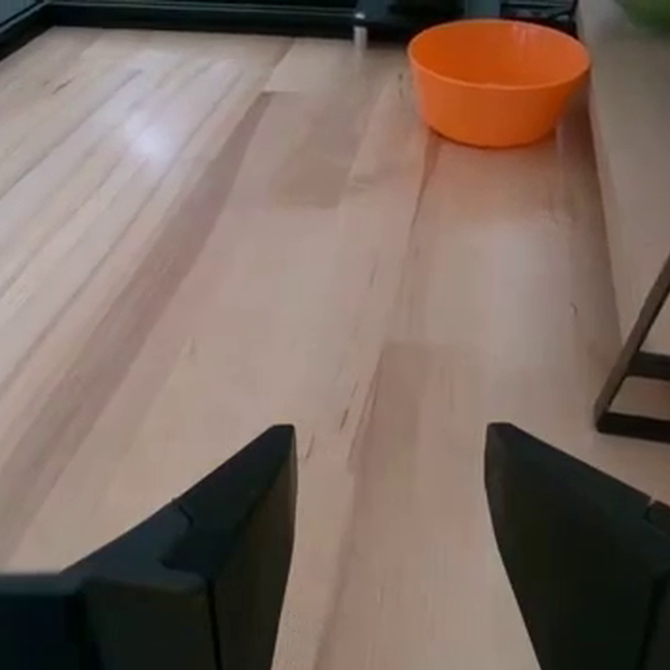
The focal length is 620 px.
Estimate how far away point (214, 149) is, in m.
0.418
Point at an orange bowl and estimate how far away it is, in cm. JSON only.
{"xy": [497, 67], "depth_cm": 45.3}
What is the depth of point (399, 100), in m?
0.463
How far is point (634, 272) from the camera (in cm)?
24.9
